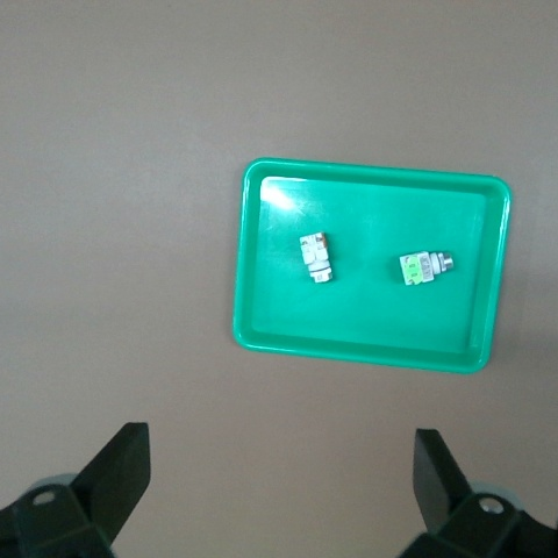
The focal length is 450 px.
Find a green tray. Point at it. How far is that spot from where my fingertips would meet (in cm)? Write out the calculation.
Where the fingertips would meet: pixel (282, 454), depth ≈ 16.4 cm
Green tray: pixel (378, 214), depth ≈ 59.1 cm
Forward = object depth - fingertip depth = 59.1 - 16.4 = 42.7 cm
Right of the fingertips ≈ 9.9 cm
Down from the fingertips ≈ -15.3 cm
Total distance = sqrt(forward^2 + right^2 + down^2) = sqrt(42.7^2 + 9.9^2 + (-15.3)^2) = 46.4 cm
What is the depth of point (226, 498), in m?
0.662
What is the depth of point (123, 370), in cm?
64.8
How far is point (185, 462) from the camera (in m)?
0.660
